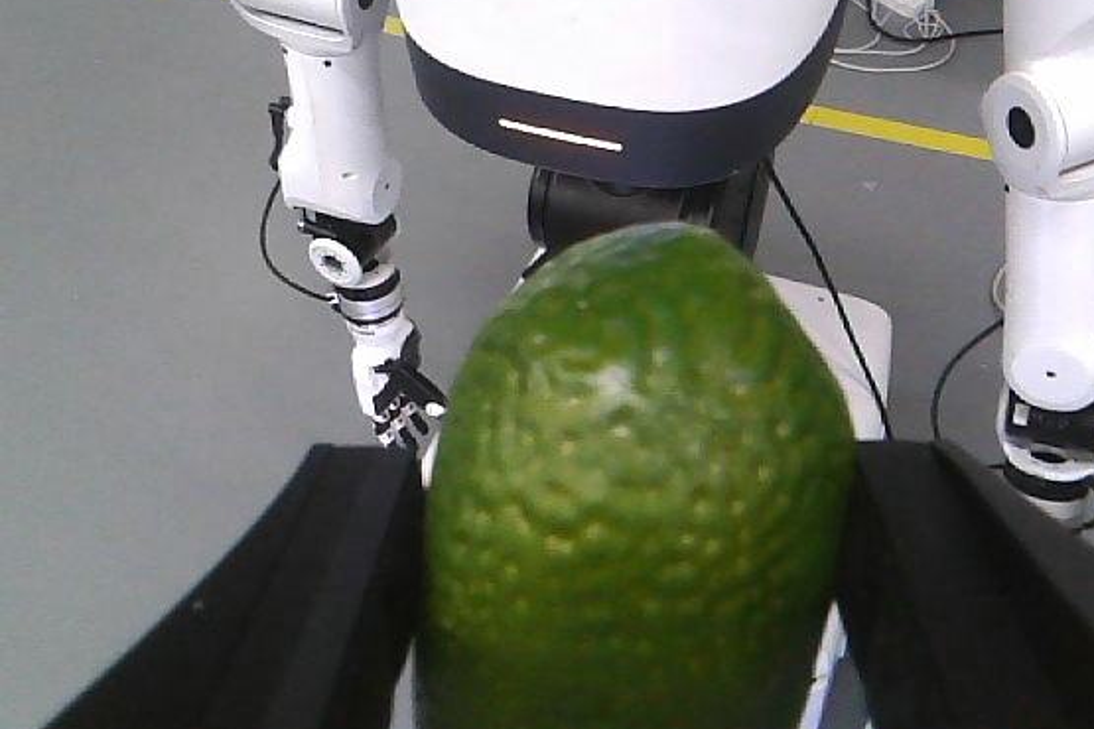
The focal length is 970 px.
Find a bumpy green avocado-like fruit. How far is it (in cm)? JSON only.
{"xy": [641, 483], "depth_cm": 10.0}
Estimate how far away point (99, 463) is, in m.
1.36
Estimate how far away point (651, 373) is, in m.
0.10
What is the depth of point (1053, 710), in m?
0.08
